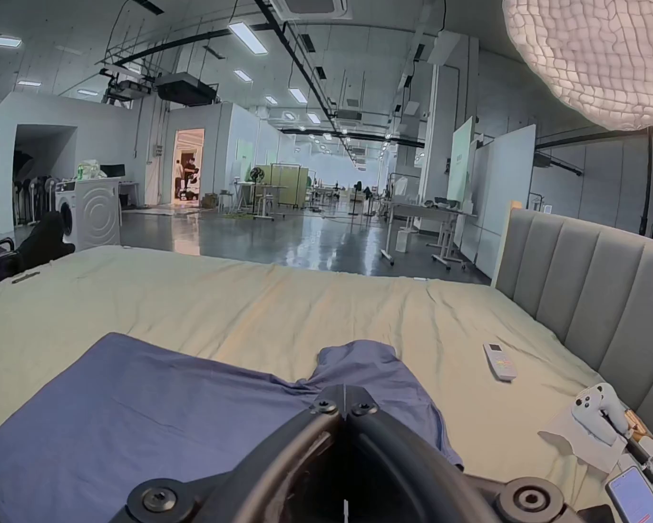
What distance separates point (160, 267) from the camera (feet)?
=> 3.0 ft
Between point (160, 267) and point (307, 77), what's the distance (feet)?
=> 21.7 ft
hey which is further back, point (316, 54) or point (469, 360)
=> Point (316, 54)
